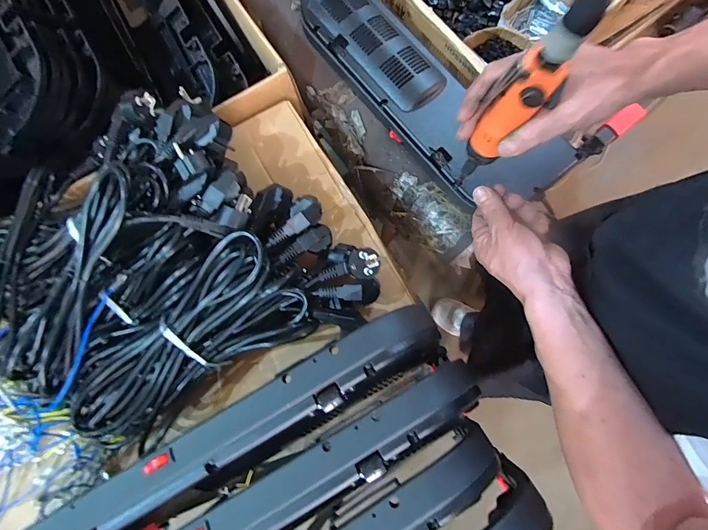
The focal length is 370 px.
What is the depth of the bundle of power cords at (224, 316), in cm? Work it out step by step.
Edges: (72, 421), (374, 252)
Real size ≈ 39.0 cm
Size in the image = sqrt((374 - 72)^2 + (421 - 252)^2) = 346 px
Distance from the camera = focal length * real size / size in the image = 370 * 39.0 / 346 = 41.7 cm
